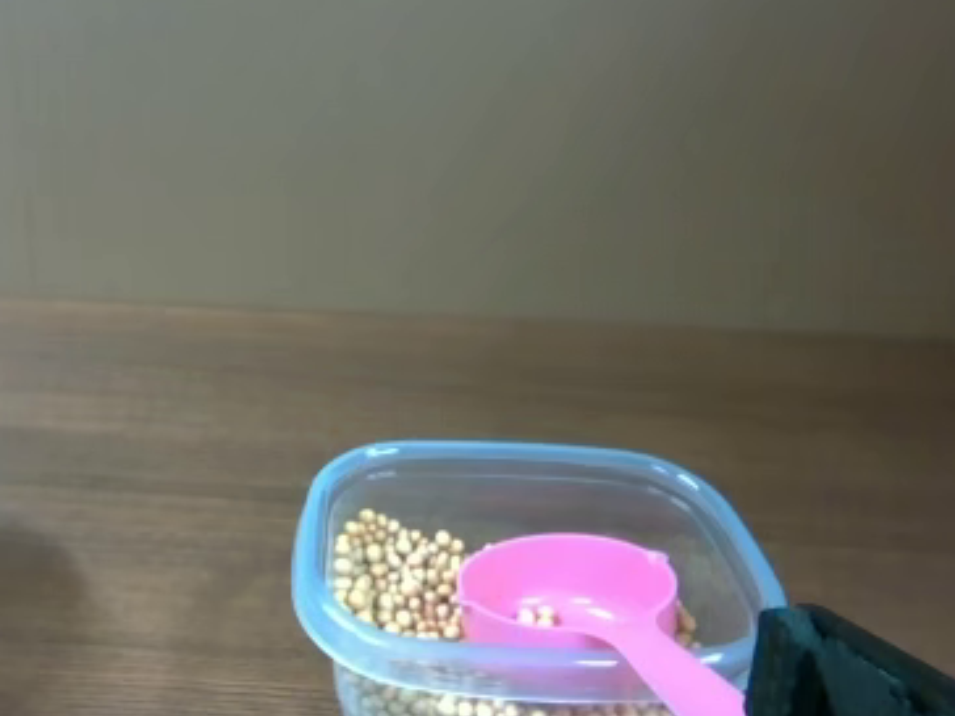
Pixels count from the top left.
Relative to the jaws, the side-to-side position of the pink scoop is 8.2 cm to the right.
